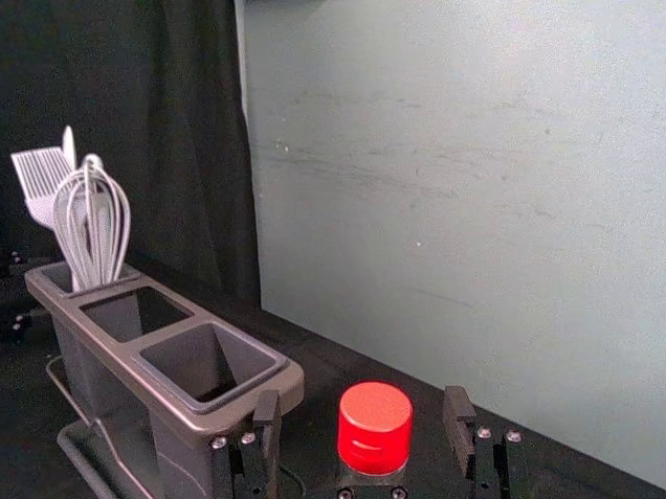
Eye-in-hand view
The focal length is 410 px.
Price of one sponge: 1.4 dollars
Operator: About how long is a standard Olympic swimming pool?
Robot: 50 metres
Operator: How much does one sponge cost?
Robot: 1.4 dollars
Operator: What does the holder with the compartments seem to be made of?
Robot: It seems to be made mostly of plastic.
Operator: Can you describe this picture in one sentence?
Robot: A gripper's two dark fingers are on either side of a bottle-like object with a bright top, next to a divided holder with kitchen utensils in it, in front of a plain panel and a dark curtain.
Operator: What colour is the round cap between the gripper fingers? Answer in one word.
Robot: Red
Operator: what's the real distance the whisk at (98, 233) to the red cap at (375, 416)
Give it in mm. Answer in JSON.
Robot: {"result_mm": 226}
Operator: Please report the distance between the lens and the red cap at (375, 416). Give it in mm. Answer in JSON.
Robot: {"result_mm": 159}
